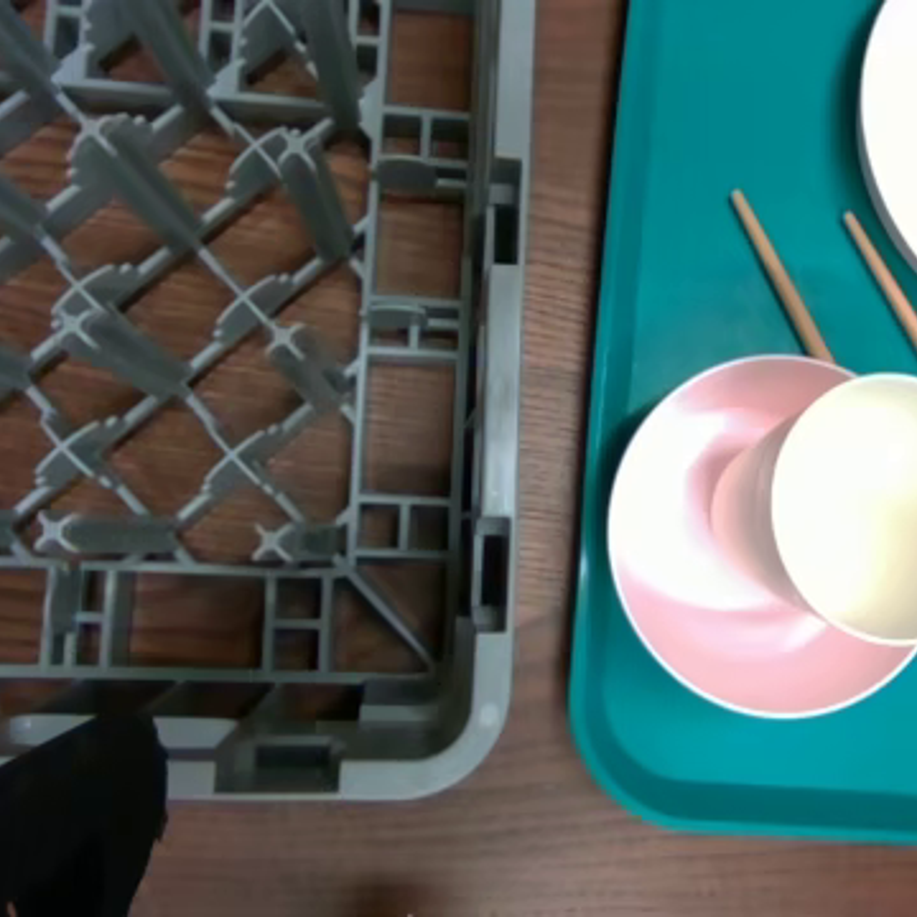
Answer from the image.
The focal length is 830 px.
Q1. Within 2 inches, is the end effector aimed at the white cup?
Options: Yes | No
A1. No

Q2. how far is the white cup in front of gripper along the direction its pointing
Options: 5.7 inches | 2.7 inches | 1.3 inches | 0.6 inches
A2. 5.7 inches

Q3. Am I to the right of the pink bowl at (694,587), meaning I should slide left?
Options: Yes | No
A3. No

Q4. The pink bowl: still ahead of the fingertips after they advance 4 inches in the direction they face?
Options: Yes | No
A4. Yes

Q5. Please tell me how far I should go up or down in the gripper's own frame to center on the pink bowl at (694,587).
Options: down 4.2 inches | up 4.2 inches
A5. down 4.2 inches

